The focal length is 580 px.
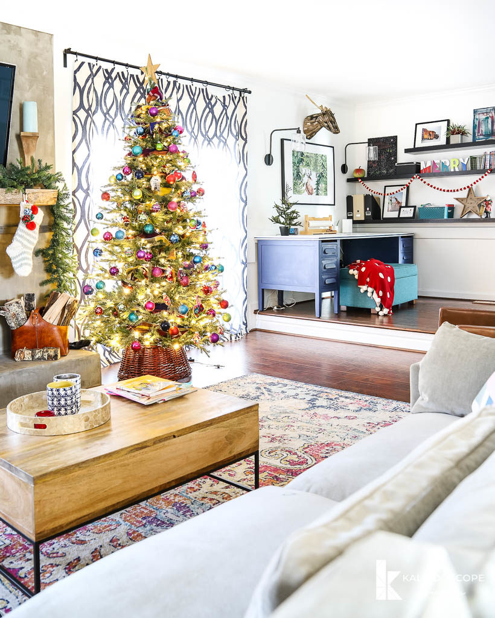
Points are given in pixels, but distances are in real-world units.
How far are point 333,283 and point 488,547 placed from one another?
5430 millimetres

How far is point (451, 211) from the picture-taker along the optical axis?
7.20 meters

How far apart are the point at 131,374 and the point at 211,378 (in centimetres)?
65

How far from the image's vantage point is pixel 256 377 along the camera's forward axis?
423cm

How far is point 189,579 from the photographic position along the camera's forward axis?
1.07 meters

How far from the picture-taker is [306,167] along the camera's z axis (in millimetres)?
6992

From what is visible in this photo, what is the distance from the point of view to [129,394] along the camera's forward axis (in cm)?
234

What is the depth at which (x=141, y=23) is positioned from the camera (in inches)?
168

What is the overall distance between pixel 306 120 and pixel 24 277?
4.07 m

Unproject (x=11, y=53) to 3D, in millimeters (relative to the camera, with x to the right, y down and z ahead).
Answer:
(-1561, -1691, 3807)

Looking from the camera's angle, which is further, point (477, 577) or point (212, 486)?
point (212, 486)

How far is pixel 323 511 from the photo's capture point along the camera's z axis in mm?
1383

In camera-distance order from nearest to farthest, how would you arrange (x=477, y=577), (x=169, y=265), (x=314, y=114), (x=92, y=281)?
(x=477, y=577) → (x=169, y=265) → (x=92, y=281) → (x=314, y=114)

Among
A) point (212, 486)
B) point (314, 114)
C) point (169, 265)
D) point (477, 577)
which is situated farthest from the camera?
point (314, 114)

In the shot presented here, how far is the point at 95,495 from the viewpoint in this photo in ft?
5.72

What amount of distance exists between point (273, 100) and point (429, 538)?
6189 millimetres

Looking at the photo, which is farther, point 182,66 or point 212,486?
point 182,66

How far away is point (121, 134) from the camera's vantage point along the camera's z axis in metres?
4.70

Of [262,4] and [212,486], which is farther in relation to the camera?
[262,4]

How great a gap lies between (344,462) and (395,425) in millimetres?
409

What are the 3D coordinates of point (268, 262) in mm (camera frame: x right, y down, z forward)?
(230, -499, 6191)

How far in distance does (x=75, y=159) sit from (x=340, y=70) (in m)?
2.95

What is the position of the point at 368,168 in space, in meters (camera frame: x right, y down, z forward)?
(1.64, -1.91, 7.82)
